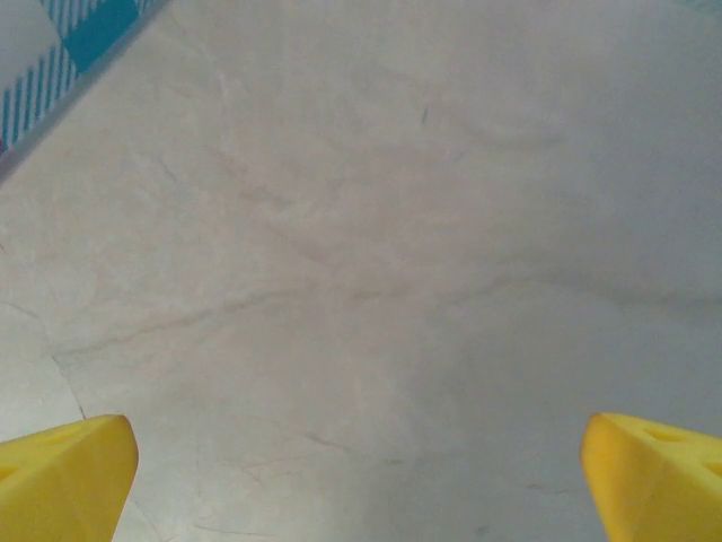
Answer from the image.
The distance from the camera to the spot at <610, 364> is 25.0 cm.
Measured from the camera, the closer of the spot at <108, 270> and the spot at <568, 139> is the spot at <108, 270>.
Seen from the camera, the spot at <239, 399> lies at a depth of 22.5 cm.
